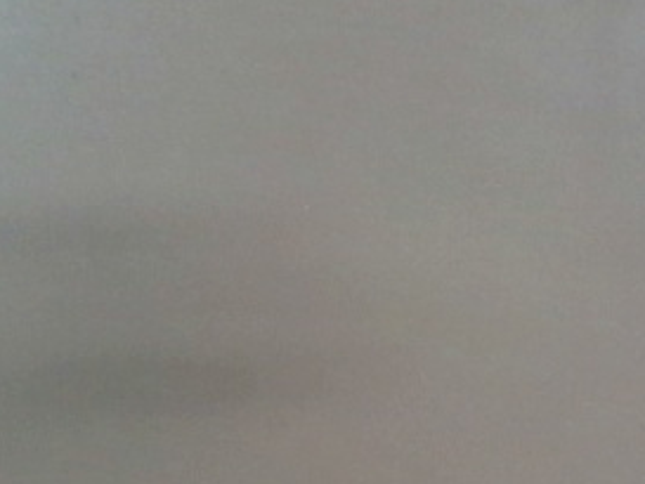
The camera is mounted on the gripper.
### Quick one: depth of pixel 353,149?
0.560 metres

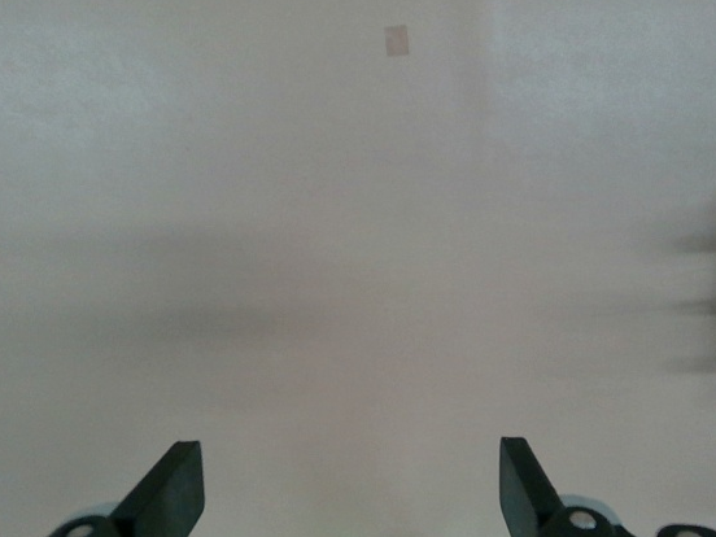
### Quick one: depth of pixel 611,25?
0.507 metres

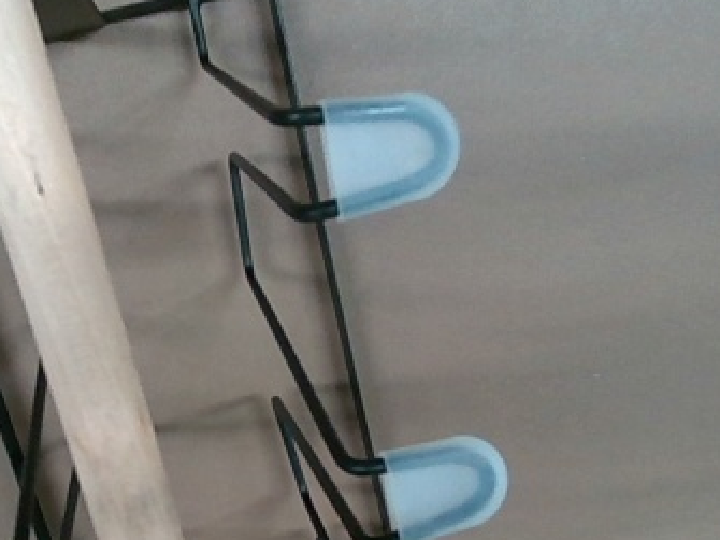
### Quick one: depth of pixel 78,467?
0.126 metres

